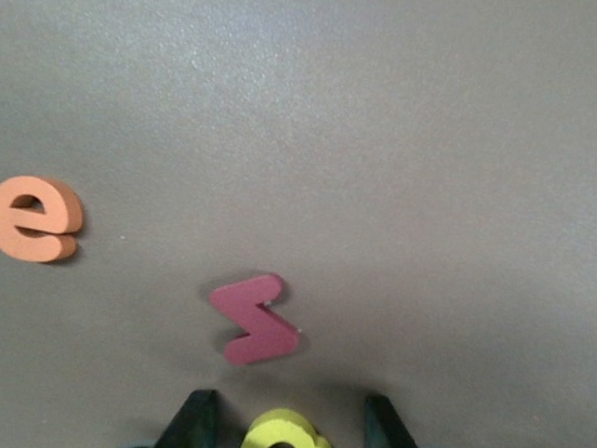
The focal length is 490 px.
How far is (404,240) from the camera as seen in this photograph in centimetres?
14.7

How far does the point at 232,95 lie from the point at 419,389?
4.27 inches

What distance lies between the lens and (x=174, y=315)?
15.5 centimetres

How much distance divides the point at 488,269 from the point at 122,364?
12.0 centimetres

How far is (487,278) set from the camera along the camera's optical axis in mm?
146

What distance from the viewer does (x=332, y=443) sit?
0.153 metres

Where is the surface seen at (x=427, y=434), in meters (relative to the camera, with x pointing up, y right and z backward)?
(-0.067, 0.041, -0.150)

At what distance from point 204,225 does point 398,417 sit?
0.082m

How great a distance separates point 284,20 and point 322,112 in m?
0.029

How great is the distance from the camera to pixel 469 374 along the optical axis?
0.147 m

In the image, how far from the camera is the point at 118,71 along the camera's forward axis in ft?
0.502

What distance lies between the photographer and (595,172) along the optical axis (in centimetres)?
14.1

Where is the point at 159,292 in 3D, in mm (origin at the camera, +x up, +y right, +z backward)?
(-22, -44, -155)

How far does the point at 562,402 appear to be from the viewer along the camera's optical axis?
14.5 centimetres

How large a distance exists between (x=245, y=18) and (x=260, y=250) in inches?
2.78

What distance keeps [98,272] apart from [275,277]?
5.8cm

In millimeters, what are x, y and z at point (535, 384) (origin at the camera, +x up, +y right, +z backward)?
(-51, 74, -146)

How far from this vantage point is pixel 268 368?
0.153 meters
